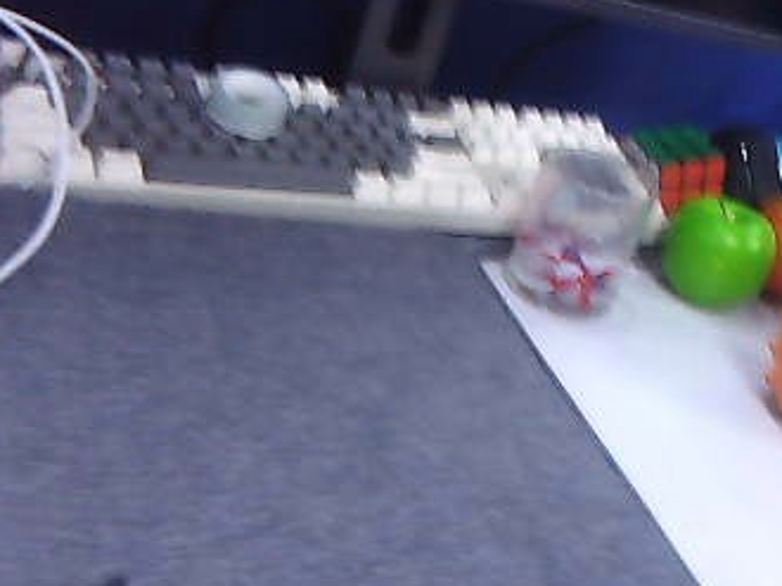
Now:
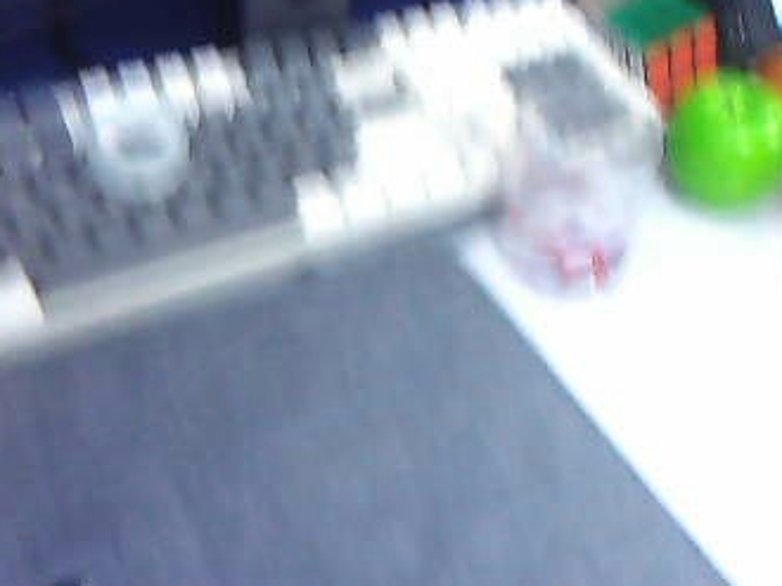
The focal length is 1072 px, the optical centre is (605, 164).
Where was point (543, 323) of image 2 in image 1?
[527, 322]
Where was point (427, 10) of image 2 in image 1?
[492, 103]
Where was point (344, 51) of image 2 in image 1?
[421, 107]
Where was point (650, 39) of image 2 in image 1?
[668, 156]
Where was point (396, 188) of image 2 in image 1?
[436, 190]
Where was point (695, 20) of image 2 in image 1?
[709, 155]
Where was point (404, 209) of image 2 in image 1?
[436, 207]
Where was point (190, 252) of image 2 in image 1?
[265, 177]
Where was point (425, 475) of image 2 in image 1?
[403, 352]
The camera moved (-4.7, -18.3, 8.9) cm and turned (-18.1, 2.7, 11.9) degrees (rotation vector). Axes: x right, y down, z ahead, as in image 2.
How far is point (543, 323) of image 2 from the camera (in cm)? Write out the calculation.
Same point in image 1: (527, 322)
Lens distortion: small
Corrected for the turn = (527, 322) rotated by (18.1, -2.7, -11.9) degrees = (475, 1)
Disparity in y = 1 - 323 = -322 px
Pixels from centre = 1 - 164 = -163 px
Depth = (focal length · move down - pixels from centre · move ahead) / disparity = (1072 · (-18.3) - (-163) · 8.9) / (-322) = (-19617.6 - (-1450.7)) / (-322) = -18166.9 / (-322) = 56.4 cm
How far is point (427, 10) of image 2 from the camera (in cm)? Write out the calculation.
Same point in image 1: (492, 103)
Lens distortion: small
Corrected for the turn = (492, 103) rotated by (18.1, -2.7, -11.9) degrees = (383, -221)
Disparity in y = -221 - 10 = -231 px
Pixels from centre = -221 - 164 = -385 px
Depth = (focal length · move down - pixels from centre · move ahead) / disparity = (1072 · (-18.3) - (-385) · 8.9) / (-231) = (-19617.6 - (-3426.5)) / (-231) = -16191.1 / (-231) = 70.1 cm
